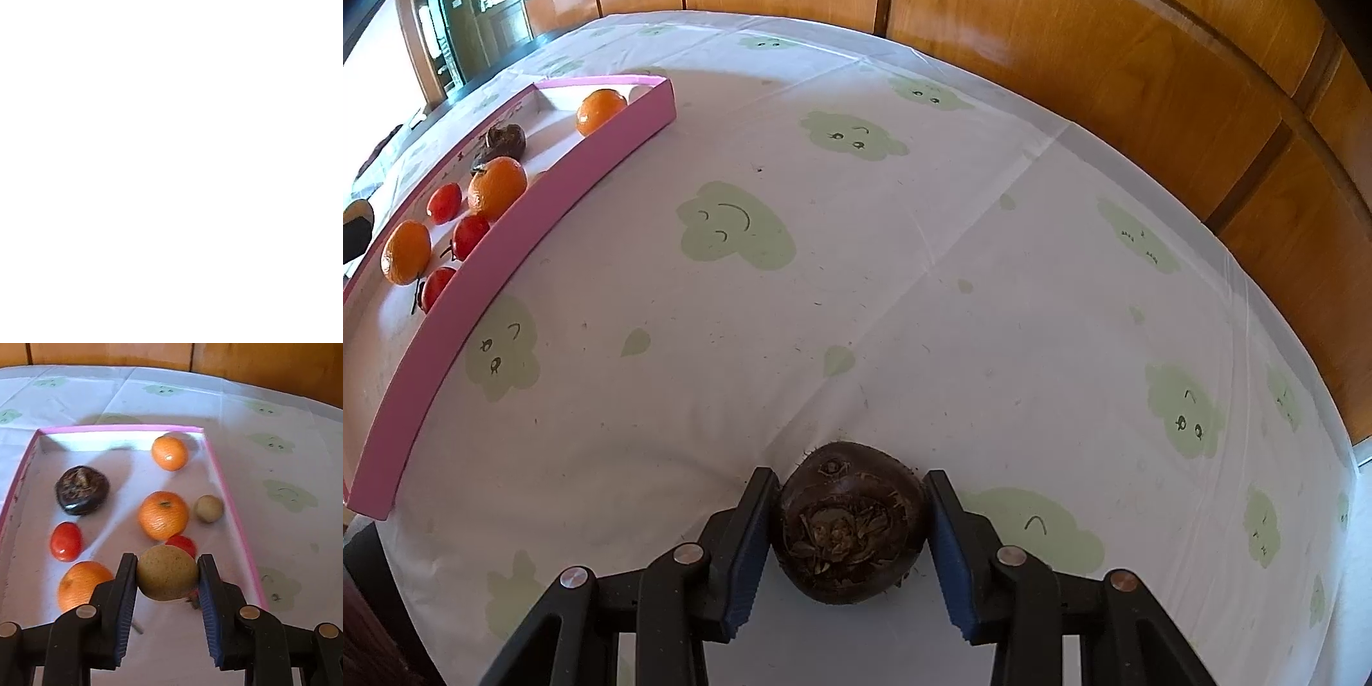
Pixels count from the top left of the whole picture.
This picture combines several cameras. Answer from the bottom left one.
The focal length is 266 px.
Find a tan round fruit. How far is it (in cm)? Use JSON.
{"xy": [167, 572], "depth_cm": 10.4}
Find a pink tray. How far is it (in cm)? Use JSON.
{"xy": [189, 482], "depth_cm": 26.2}
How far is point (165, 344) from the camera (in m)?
0.454
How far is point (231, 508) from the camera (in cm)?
20.9
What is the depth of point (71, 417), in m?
0.334
